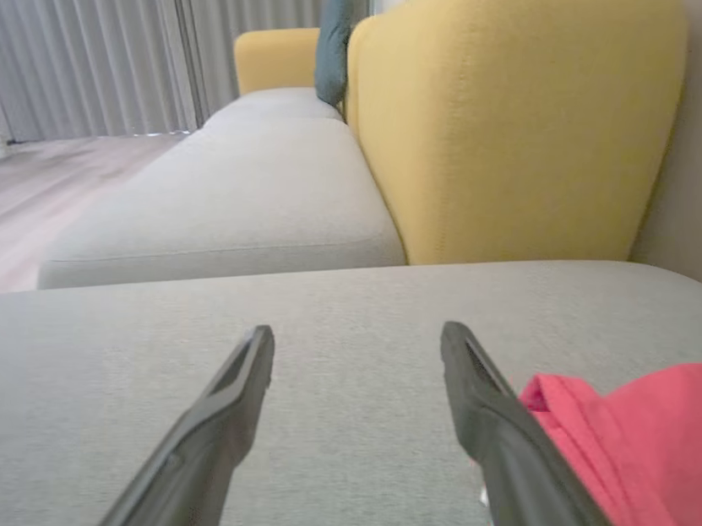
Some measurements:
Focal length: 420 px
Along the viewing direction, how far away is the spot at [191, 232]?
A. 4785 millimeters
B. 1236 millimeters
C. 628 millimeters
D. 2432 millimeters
C

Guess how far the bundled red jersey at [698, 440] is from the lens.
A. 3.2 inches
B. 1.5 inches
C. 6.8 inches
C

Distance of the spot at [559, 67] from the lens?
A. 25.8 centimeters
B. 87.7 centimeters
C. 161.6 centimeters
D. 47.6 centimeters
D

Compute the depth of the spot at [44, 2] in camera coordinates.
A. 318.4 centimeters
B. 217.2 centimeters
A

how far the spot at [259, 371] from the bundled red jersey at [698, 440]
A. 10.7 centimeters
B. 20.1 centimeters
B

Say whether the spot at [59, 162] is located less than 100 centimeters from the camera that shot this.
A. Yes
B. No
B

